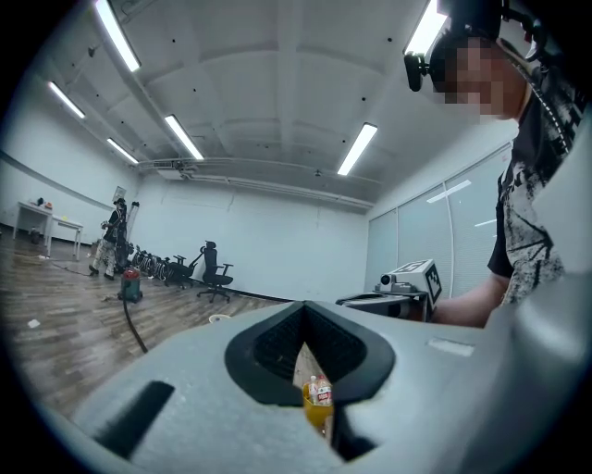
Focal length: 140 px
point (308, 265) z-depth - 11 ft
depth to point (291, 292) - 11 ft
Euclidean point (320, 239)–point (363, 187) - 6 ft
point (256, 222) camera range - 12 ft
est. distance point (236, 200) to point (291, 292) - 9 ft
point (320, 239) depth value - 12 ft
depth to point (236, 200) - 12 ft
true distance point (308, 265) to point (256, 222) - 6 ft
